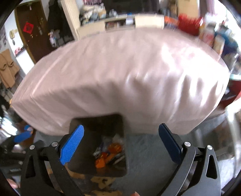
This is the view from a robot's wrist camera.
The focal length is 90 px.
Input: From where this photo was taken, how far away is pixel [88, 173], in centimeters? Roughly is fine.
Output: 19 cm.
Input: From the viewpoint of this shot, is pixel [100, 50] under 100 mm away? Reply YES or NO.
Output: NO.
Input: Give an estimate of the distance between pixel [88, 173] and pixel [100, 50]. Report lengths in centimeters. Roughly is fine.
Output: 37 cm.
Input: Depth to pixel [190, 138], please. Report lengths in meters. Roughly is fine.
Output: 0.36 m.
